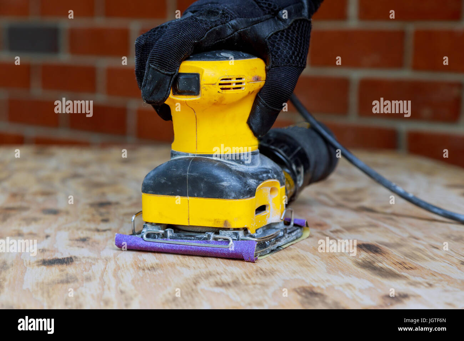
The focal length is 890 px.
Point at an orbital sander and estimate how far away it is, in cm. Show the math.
Position in the image: (226, 169)
Opposite edges: (211, 256), (247, 54)
Span in the image = √((247 - 211)² + (256 - 54)²) = 205 px
Physical span ≈ 16.5 cm
Distance from the camera = focal length × physical span / span in the image = 890 × 16.5 / 205 = 71.6 cm
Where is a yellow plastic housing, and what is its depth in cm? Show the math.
Position in the image: (217, 209)
Opposite edges: (142, 212), (284, 207)
Span in the image = √((284 - 142)² + (212 - 207)²) = 142 px
Physical span ≈ 11.4 cm
Distance from the camera = focal length × physical span / span in the image = 890 × 11.4 / 142 = 71.5 cm
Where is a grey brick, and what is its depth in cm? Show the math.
Position in the image: (32, 38)
Opposite edges: (6, 36), (58, 40)
Span in the image = √((58 - 6)² + (40 - 36)²) = 52 px
Physical span ≈ 8.5 cm
Distance from the camera = focal length × physical span / span in the image = 890 × 8.5 / 52 = 145.5 cm
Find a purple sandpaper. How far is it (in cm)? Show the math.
Position in the image: (223, 253)
Opposite edges: (114, 242), (253, 251)
Span in the image = √((253 - 114)² + (251 - 242)²) = 139 px
Physical span ≈ 11.0 cm
Distance from the camera = focal length × physical span / span in the image = 890 × 11.0 / 139 = 70.4 cm
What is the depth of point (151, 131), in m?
1.367
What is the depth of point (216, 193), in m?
0.703
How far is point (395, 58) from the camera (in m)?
1.157
